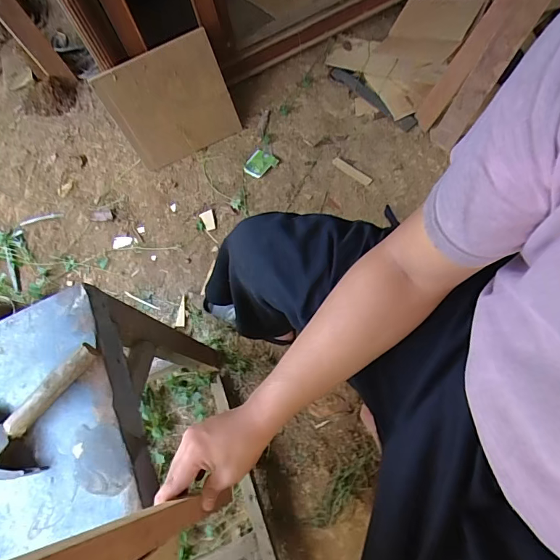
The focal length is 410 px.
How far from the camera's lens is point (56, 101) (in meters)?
1.295

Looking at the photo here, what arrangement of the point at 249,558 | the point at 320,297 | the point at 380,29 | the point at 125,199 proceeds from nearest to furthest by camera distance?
the point at 320,297 → the point at 249,558 → the point at 125,199 → the point at 380,29

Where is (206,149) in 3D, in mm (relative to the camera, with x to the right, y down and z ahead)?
(-222, -394, 1222)

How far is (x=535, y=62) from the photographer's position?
0.270 metres

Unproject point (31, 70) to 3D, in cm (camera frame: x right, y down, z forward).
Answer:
(-77.7, -65.5, 127.1)

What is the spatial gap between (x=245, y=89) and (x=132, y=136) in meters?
0.375

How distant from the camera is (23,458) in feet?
1.674

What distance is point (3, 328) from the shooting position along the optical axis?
22.53 inches

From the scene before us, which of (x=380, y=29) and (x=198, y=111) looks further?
(x=380, y=29)

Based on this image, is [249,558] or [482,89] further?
[482,89]

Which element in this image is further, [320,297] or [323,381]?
[320,297]

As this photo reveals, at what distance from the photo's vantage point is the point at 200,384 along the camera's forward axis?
1052 mm

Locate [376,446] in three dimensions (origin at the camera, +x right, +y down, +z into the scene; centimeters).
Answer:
(23.6, 40.8, 99.6)

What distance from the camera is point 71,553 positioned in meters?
0.254

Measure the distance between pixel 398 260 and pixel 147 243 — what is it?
914mm

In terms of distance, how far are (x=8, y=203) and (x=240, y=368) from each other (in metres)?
0.894

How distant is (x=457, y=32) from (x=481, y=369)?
1300mm

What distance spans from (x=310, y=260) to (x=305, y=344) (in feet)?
0.406

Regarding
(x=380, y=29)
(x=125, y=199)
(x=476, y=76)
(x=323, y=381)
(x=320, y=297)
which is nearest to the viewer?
(x=323, y=381)

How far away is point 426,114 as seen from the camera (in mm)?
1238

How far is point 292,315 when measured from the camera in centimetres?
59.9

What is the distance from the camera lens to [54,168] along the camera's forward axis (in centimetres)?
126.9

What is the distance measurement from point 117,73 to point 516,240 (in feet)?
3.206
